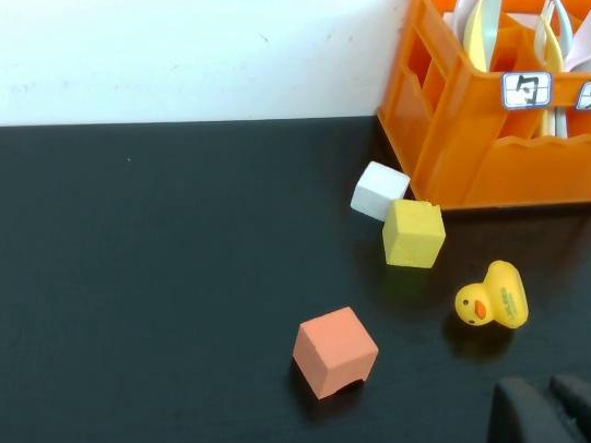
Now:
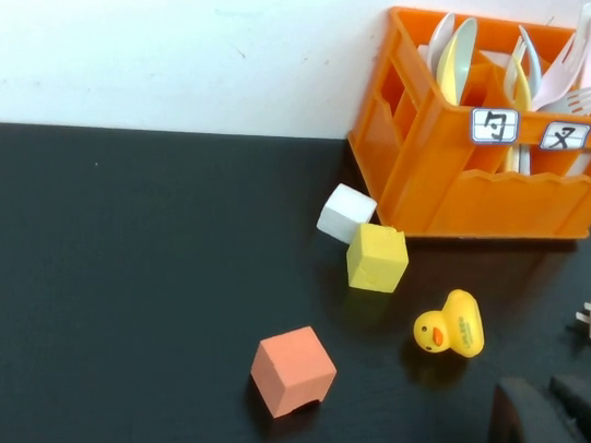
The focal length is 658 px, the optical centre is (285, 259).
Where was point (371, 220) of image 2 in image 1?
[406, 196]
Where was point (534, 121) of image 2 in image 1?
[568, 82]
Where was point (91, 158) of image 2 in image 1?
[123, 154]
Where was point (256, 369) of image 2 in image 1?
[297, 352]
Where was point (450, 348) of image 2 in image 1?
[494, 320]
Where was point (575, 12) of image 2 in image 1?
out of view
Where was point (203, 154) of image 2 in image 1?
[232, 141]
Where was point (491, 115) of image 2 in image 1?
[522, 79]
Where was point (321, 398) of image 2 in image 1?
[365, 378]
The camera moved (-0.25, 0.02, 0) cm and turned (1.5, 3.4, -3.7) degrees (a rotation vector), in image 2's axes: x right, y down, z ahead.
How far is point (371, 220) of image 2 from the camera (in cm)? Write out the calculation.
Match in image 1: (406, 196)
Lens distortion: small
Without the rotation = (406, 196) rotated by (-1.5, -3.4, 3.7) degrees = (369, 220)
Parallax in x = 369 - 371 = -2 px, too small to triangulate
Depth ≈ 58.9 cm
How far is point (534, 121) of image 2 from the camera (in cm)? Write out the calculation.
Match in image 1: (568, 82)
Lens distortion: small
Without the rotation = (568, 82) rotated by (-1.5, -3.4, 3.7) degrees = (531, 121)
Parallax in x = 531 - 534 = -3 px, too small to triangulate
Depth ≈ 48.9 cm
